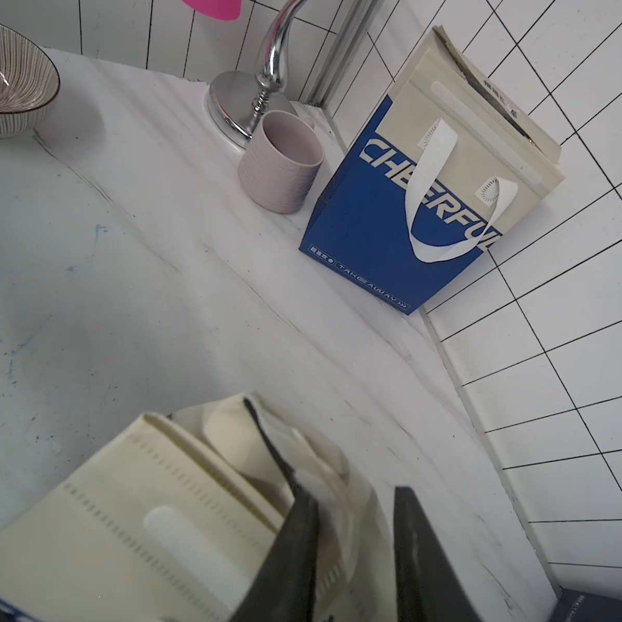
In image space, the end effector points at the mug at pixel column 281, row 165 after moving up.
In image space, the end effector points at the bag at pixel column 440, row 175 after moving up.
In the left-right direction, the bag at pixel column 440, row 175 is displaced from the claw by nine centimetres to the right.
To be in line with the mug at pixel column 281, row 165, the fingertips should slide ten centimetres to the left.
The forward offset of the bag at pixel column 440, row 175 from the gripper's fingertips along the gripper's pointing direction is thirty-four centimetres.
The approach-axis offset between the TCP and the mug at pixel column 281, row 165 is forty-one centimetres.
The sideways correction needed to align the end effector with the white handle strap at pixel column 429, row 253 is nine centimetres to the right.
